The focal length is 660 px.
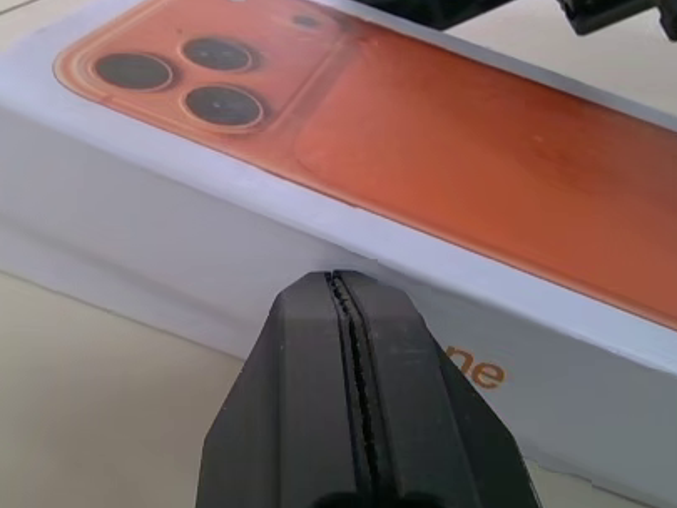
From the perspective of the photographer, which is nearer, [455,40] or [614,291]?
[614,291]

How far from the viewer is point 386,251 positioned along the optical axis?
0.097 metres

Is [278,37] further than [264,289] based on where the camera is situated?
Yes

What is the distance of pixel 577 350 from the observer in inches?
3.82

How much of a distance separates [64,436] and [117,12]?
0.279 ft

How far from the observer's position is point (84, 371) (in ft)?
0.394

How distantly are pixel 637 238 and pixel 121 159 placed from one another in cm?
8.7

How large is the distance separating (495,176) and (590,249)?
20 mm

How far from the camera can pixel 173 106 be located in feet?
0.359

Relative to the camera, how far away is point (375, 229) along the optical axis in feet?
0.327

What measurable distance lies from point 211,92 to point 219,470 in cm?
7.3

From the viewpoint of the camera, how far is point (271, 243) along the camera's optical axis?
10.1 centimetres

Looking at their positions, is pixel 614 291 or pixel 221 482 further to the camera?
pixel 614 291

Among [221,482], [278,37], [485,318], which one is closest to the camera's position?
[221,482]

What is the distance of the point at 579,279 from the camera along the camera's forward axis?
0.104 meters

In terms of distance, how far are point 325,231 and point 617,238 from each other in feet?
0.173

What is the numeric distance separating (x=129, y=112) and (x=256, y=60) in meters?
0.034

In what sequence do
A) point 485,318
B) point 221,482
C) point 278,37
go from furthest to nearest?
point 278,37
point 485,318
point 221,482

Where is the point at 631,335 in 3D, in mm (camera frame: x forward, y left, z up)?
(98, -41, -11)

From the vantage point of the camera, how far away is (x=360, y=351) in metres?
0.071

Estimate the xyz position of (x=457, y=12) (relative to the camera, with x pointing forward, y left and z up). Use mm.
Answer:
(172, -30, 62)

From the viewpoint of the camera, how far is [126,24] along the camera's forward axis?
12.9cm

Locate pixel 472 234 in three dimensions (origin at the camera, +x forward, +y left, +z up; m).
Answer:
(0.105, -0.020, 0.003)
